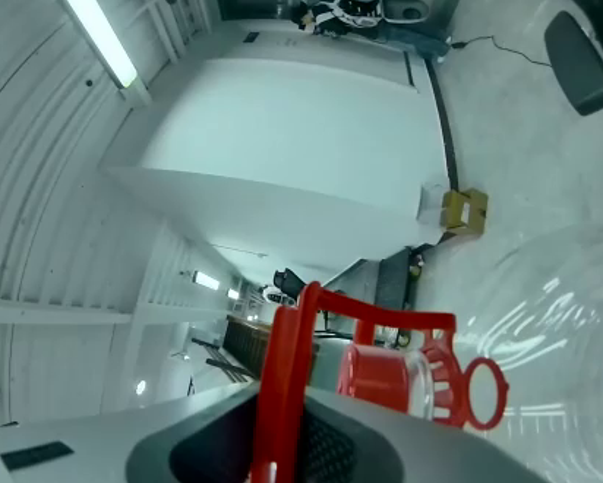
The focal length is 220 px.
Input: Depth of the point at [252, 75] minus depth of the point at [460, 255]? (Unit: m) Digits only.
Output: 0.44
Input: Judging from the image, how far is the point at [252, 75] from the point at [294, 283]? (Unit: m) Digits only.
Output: 2.69
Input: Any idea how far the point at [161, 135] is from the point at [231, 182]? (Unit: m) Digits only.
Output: 0.84
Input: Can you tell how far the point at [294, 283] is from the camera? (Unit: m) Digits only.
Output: 3.32
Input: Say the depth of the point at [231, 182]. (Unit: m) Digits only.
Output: 1.58
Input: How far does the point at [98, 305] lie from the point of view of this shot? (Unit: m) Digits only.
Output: 1.67
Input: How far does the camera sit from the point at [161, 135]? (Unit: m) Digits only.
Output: 1.64
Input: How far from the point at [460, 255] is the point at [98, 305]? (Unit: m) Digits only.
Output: 3.32
